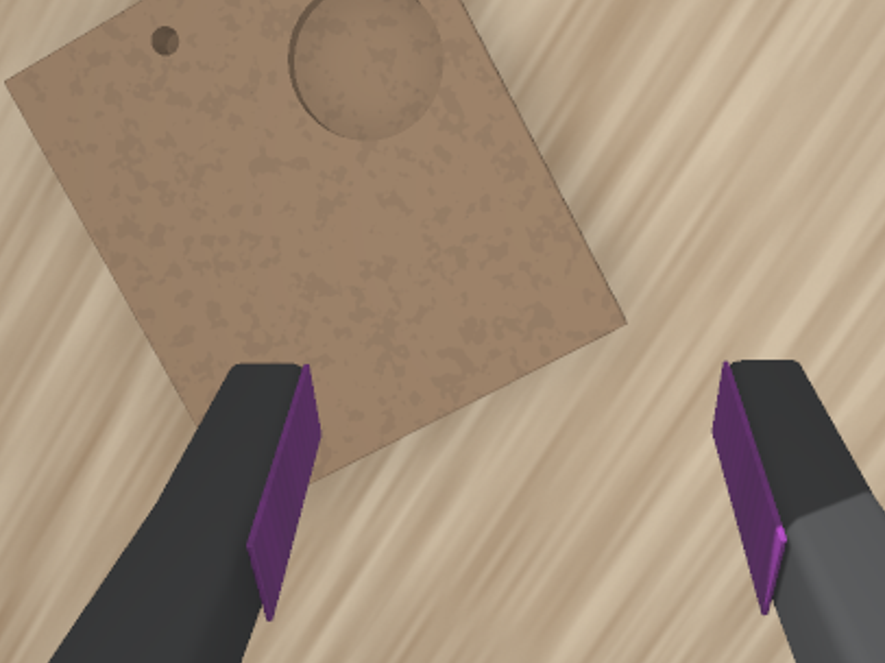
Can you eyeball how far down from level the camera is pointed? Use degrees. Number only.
77

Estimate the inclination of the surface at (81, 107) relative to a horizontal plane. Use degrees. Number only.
0

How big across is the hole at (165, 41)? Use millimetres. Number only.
7

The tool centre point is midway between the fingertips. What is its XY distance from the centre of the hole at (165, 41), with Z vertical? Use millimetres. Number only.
108

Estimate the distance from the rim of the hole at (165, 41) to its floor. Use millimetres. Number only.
7

